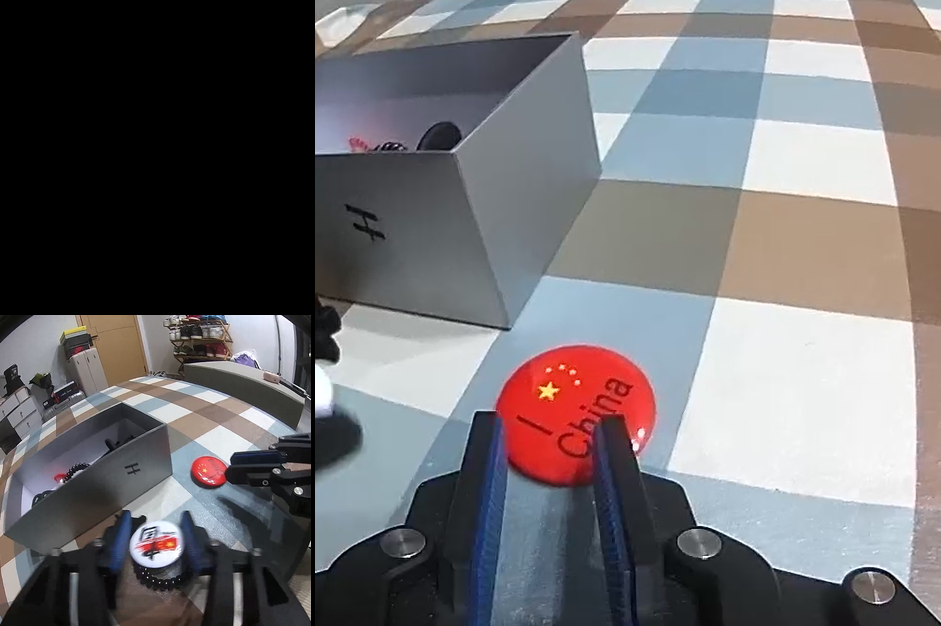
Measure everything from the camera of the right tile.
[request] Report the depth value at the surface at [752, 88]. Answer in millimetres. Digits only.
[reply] 291
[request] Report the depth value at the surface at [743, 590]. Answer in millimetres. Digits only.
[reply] 70
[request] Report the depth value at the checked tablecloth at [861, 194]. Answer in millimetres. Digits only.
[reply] 212
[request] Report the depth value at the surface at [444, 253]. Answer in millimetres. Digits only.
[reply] 162
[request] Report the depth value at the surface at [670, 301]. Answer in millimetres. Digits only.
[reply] 182
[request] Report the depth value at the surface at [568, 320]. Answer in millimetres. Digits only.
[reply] 181
